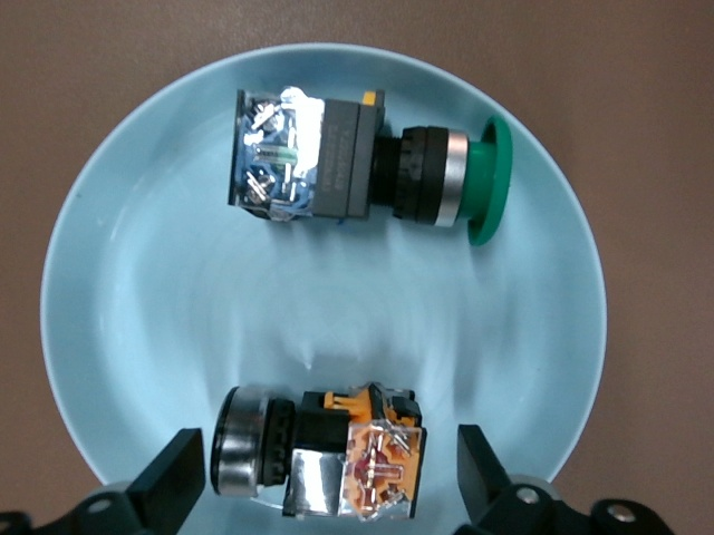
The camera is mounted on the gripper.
Is the green cap at column 489, row 162 farther from the right or left edge of the photo?
left
Panning which way, right or left, would be sensible if you want the light blue plate at column 182, row 298 centred in the shot?
left
Turning the photo 90 degrees so its right edge becomes the bottom, would the green cap at column 489, row 162 be above or below the gripper?
below
